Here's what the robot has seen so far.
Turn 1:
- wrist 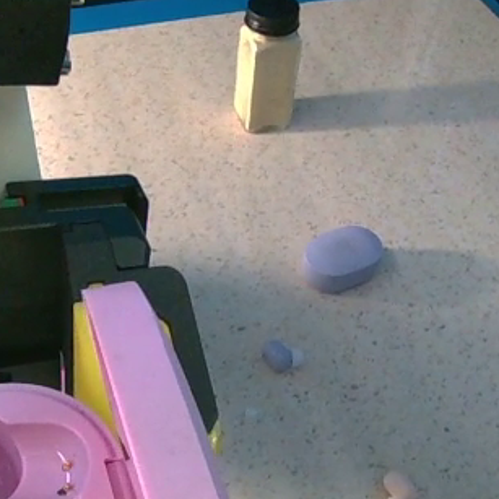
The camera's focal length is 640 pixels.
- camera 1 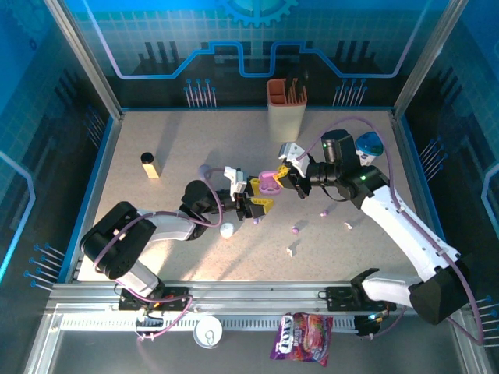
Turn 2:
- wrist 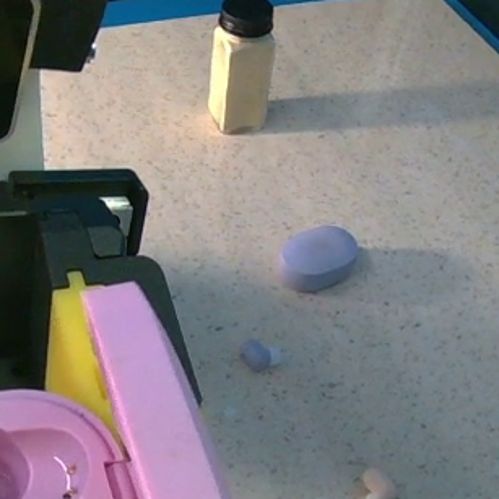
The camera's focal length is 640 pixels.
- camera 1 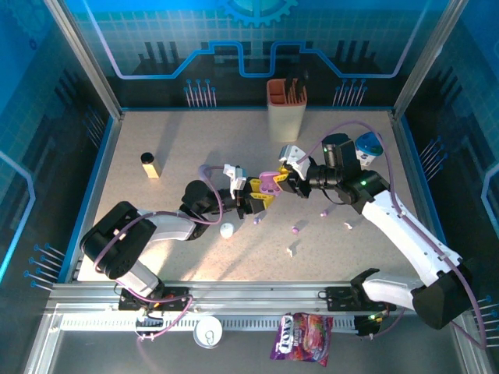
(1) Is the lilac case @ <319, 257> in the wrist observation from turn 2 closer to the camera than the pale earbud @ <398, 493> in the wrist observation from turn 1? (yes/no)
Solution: no
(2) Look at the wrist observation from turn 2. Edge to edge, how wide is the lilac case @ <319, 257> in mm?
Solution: 62 millimeters
